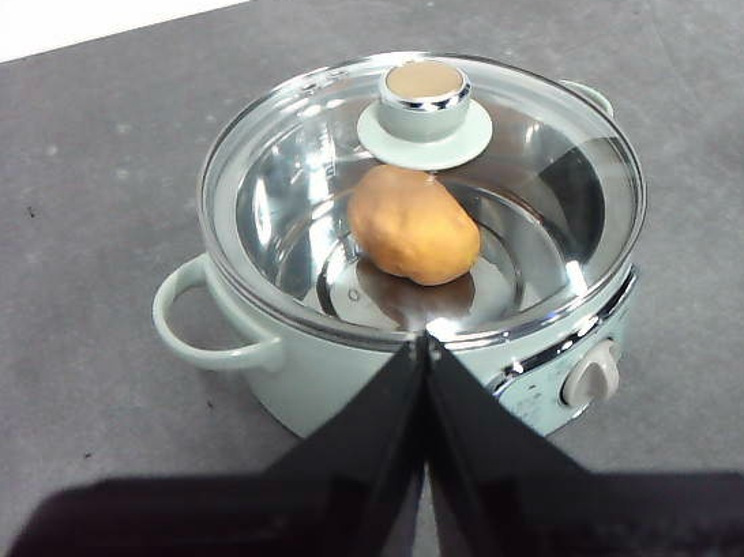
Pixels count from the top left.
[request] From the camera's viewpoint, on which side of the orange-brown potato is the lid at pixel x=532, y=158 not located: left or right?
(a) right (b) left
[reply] (b)
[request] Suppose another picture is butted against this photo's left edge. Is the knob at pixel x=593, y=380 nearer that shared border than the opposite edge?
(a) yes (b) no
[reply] (b)
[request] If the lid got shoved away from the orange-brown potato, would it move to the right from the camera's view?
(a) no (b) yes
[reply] (b)
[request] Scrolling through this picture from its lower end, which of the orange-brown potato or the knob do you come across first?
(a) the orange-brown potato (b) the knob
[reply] (b)
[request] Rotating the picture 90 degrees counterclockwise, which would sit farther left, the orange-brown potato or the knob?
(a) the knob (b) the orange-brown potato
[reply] (b)
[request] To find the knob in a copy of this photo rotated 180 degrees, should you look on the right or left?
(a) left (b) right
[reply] (a)
